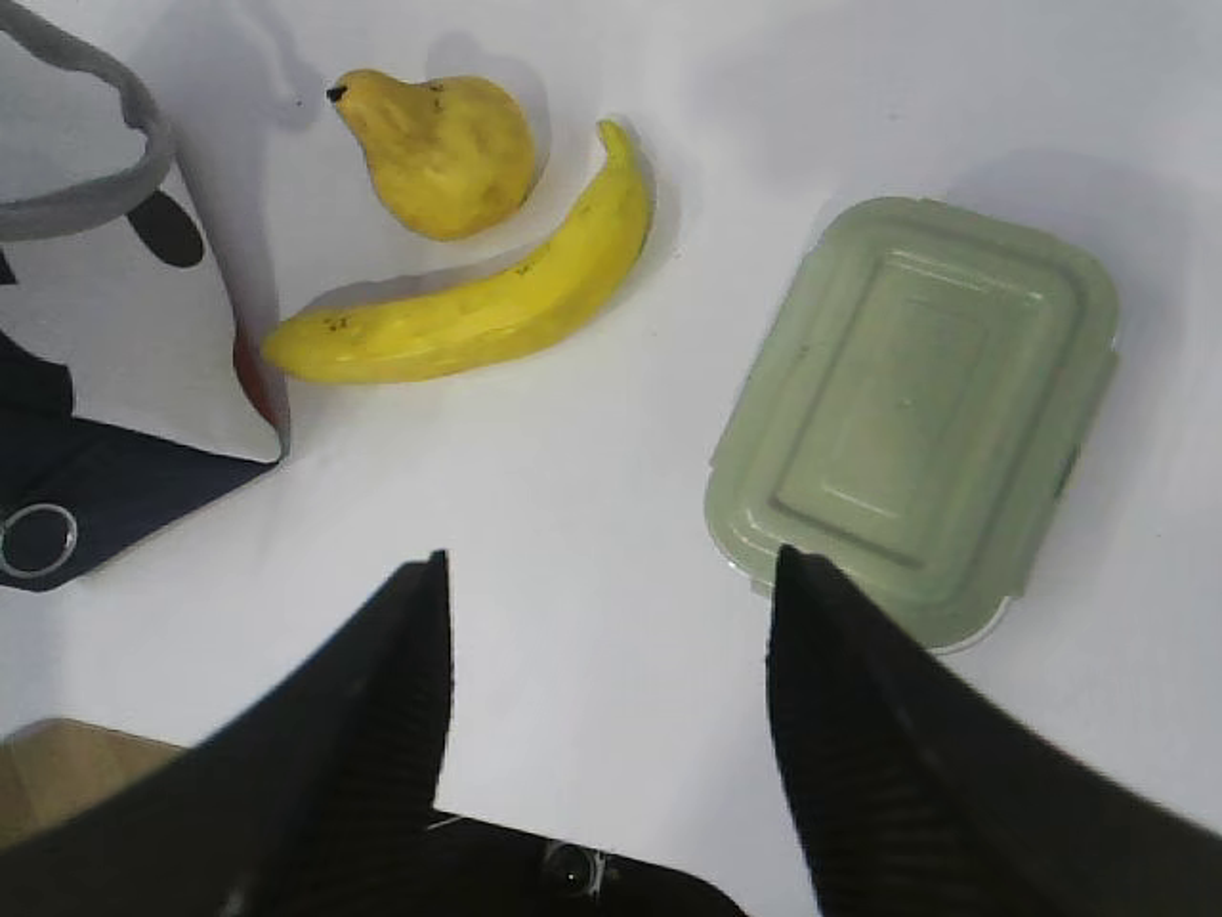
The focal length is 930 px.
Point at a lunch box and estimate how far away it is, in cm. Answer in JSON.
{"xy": [913, 417], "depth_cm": 31.1}
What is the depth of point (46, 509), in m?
0.38
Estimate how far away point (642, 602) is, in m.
0.39
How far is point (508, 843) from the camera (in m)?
0.39
